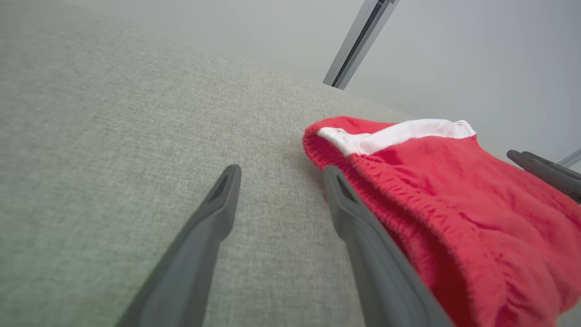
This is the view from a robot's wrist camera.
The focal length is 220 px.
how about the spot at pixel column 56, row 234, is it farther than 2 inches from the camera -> yes
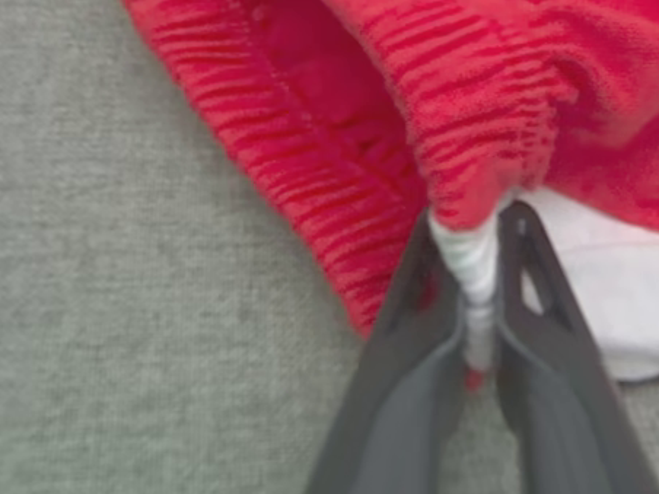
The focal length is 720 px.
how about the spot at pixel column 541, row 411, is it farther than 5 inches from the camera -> no
